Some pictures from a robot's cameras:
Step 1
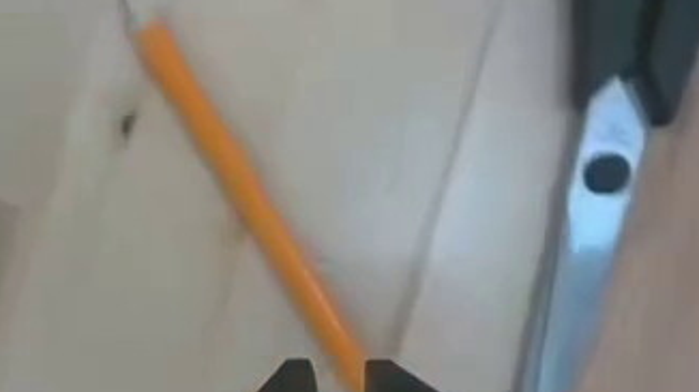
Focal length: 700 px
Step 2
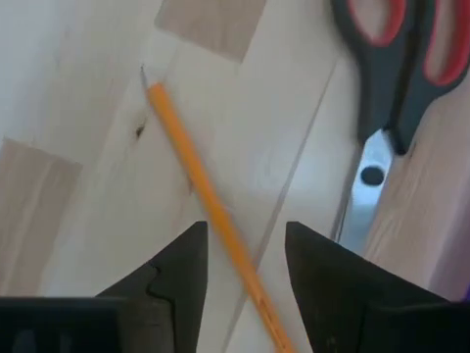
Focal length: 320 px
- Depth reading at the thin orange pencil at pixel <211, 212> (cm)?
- It's 15.0 cm away.
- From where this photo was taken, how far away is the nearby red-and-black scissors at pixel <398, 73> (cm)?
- Roughly 15.2 cm.
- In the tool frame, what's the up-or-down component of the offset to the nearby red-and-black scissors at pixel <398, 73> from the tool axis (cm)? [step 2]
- Just 5.0 cm up.
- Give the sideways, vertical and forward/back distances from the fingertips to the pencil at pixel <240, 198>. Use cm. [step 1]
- To get to the pencil at pixel <240, 198>: 1.8 cm to the left, 1.4 cm up and 6.1 cm forward.
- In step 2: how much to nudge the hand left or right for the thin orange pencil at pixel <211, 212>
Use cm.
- 1.3 cm to the left or so.
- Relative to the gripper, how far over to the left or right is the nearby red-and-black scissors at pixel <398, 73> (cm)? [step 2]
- 7.6 cm to the right.
